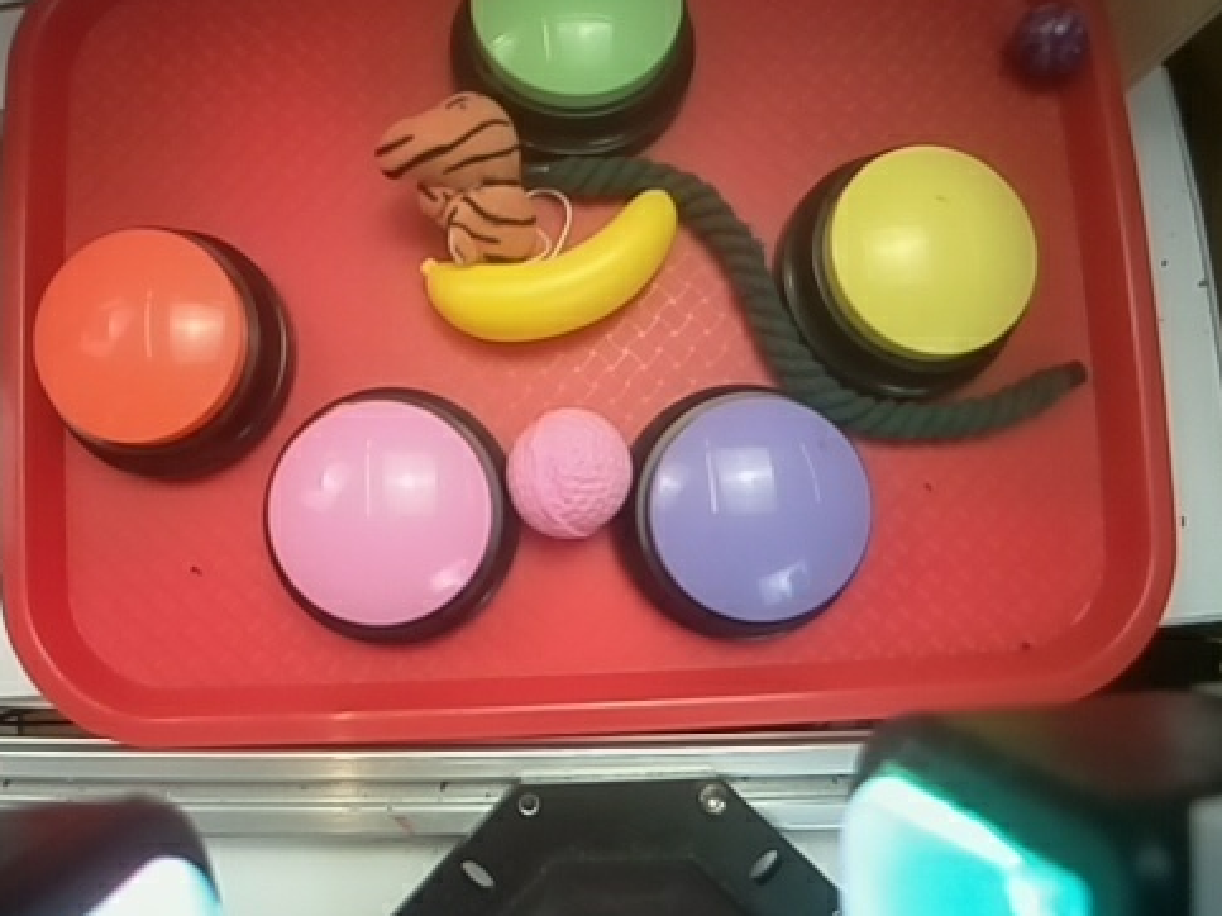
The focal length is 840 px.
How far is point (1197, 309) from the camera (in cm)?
30.4
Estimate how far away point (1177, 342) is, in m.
0.303
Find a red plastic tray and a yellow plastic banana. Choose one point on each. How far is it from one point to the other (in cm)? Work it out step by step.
Red plastic tray: pixel (211, 82), depth: about 29.8 cm
Yellow plastic banana: pixel (530, 299), depth: about 27.3 cm
Gap in the image plane: about 14.9 cm
Depth gap = 29.8 - 27.3 = 2.5 cm
Distance = sqrt(gap in the image plane^2 + depth gap^2) = sqrt(14.9^2 + 2.5^2) = 15.1 cm
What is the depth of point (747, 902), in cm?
25.1
